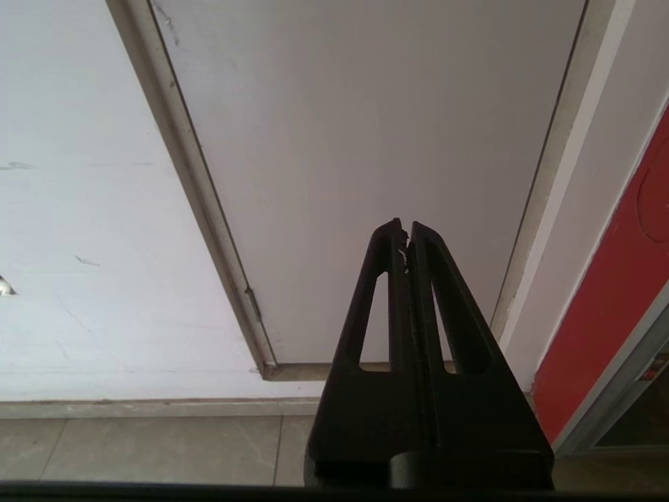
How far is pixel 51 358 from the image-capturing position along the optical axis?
110.7cm

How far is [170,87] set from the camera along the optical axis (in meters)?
0.61

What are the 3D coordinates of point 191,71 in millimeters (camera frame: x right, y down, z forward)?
(-181, -230, 593)

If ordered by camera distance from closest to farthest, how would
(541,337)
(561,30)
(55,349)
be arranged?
1. (561,30)
2. (541,337)
3. (55,349)

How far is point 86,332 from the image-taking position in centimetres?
101.6

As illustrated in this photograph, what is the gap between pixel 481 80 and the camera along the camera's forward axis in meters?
0.58

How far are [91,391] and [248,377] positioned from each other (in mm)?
440

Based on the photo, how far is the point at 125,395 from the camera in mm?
1237

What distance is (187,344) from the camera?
102.9 centimetres

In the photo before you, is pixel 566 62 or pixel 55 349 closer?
pixel 566 62

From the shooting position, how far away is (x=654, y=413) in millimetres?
799

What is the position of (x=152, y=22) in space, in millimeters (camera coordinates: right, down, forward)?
(-213, -270, 552)

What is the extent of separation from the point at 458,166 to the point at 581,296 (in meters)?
0.36

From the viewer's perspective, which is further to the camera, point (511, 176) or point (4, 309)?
point (4, 309)

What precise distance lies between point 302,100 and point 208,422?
980 mm

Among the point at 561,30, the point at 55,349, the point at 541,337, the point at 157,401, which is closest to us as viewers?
the point at 561,30

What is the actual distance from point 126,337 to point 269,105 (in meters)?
0.66

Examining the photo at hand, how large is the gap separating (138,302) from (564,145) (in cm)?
81.8

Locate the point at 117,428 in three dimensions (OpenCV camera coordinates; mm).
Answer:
(-591, 485, 1278)

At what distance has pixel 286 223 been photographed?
783mm

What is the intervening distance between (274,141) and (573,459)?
3.478ft

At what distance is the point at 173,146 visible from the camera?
0.66 meters

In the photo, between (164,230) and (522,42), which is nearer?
(522,42)
